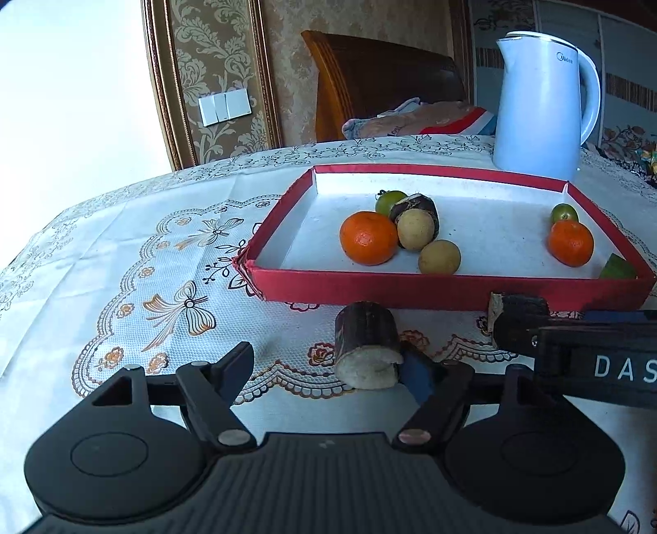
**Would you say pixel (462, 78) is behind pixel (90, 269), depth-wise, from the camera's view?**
yes

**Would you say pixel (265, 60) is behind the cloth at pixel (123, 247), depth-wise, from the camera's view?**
yes

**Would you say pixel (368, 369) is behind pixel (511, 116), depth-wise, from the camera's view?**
no

